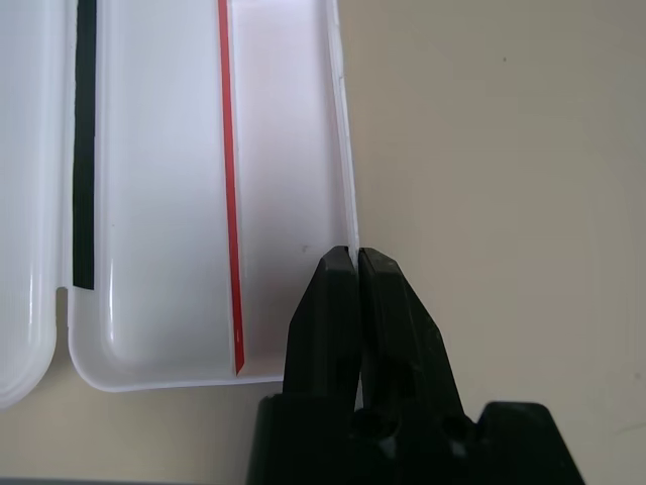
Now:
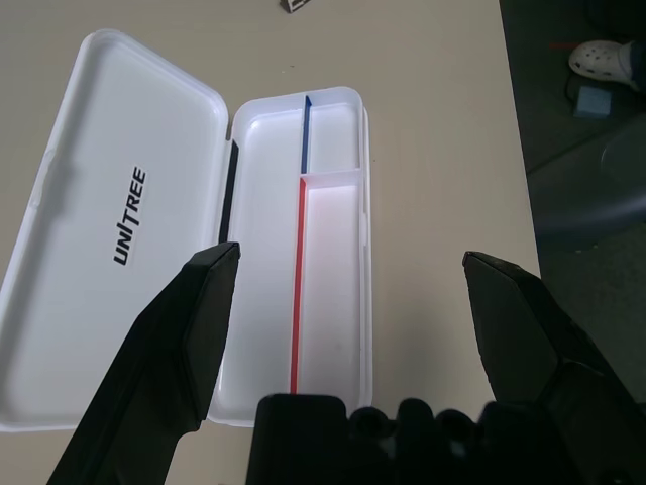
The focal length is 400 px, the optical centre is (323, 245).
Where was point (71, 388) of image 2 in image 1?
out of view
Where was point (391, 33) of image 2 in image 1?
out of view
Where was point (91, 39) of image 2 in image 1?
out of view
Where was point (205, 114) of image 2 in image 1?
out of view
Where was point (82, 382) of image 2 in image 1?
out of view
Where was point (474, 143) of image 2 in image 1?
out of view
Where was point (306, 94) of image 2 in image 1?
out of view
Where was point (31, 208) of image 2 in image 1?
out of view
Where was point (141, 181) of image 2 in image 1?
out of view
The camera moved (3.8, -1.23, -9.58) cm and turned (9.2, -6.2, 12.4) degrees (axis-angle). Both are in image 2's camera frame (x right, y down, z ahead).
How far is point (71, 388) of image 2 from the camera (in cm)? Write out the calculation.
Same point in image 1: out of view, so can't triangulate
Estimated depth ≈ 16.8 cm
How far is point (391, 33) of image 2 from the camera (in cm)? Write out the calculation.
Same point in image 1: out of view, so can't triangulate
Estimated depth ≈ 27.8 cm
